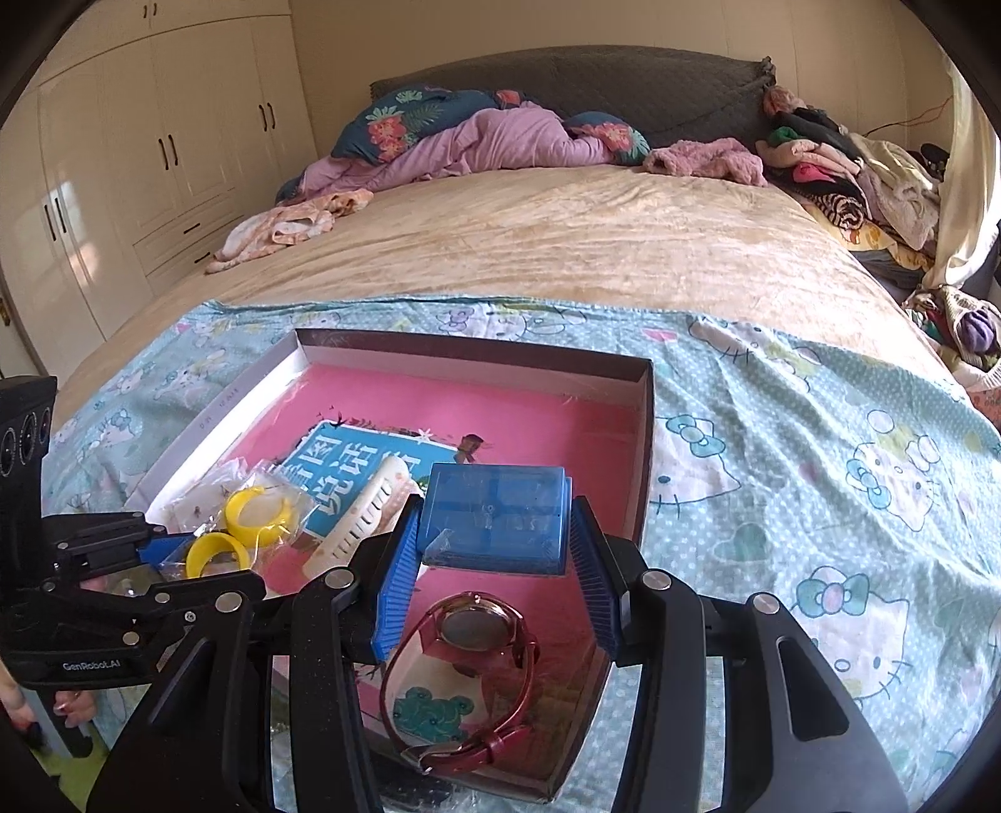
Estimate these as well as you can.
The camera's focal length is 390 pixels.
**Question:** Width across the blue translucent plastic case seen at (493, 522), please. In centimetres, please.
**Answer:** 4.2 cm

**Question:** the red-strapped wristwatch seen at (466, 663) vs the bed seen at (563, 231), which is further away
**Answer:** The bed

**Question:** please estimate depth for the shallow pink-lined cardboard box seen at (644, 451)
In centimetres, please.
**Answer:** 17.4 cm

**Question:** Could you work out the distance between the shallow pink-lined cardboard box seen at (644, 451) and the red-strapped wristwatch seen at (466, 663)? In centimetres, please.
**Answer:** 12.6 cm

